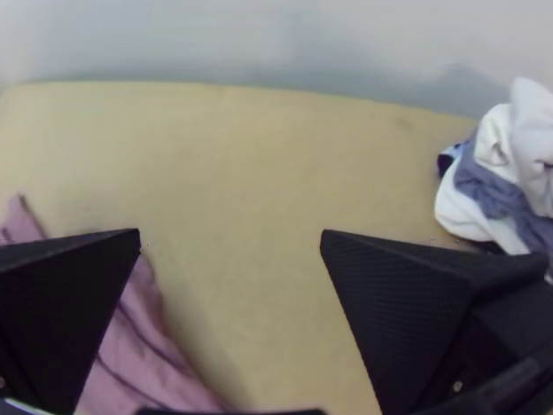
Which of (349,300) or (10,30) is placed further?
(10,30)

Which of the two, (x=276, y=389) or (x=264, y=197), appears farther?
(x=264, y=197)

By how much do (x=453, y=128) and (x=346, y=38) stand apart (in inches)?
8.78

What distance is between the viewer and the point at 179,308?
0.295 meters

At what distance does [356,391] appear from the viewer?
10.01 inches

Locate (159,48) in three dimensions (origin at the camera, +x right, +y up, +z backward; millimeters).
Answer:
(-201, 275, -449)

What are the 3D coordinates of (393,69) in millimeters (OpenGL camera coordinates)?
(203, 219, -444)

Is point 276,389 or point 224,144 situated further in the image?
point 224,144

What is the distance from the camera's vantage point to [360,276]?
0.089 m

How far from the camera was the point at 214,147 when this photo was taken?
40.1 centimetres

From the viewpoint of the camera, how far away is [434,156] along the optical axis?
0.392 meters

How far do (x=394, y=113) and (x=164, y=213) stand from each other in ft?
1.189

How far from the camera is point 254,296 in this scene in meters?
0.305

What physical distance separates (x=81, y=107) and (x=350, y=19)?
0.490 metres

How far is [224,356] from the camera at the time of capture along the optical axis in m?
0.273

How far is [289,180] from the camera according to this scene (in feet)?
1.226

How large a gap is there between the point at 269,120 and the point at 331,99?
4.22 inches
